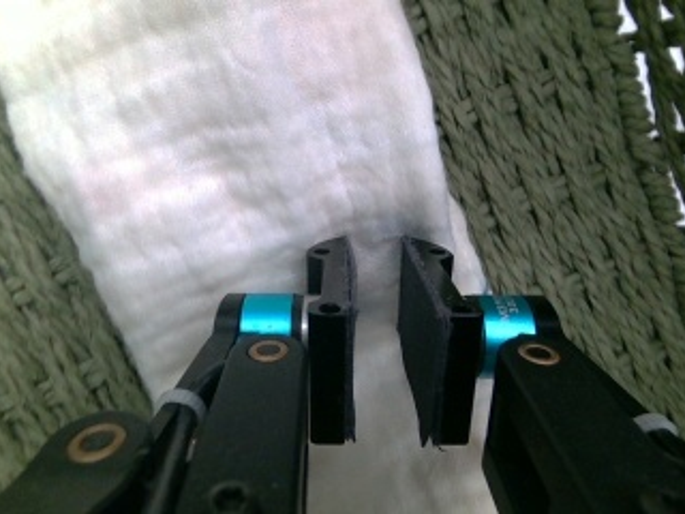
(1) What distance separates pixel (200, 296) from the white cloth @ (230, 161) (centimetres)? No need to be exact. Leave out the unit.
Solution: 3
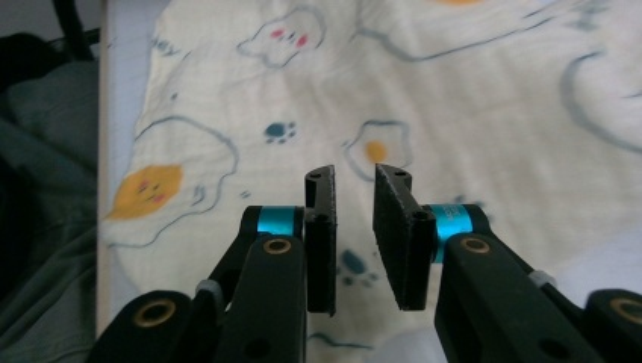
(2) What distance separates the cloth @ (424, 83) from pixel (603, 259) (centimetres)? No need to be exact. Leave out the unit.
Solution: 11
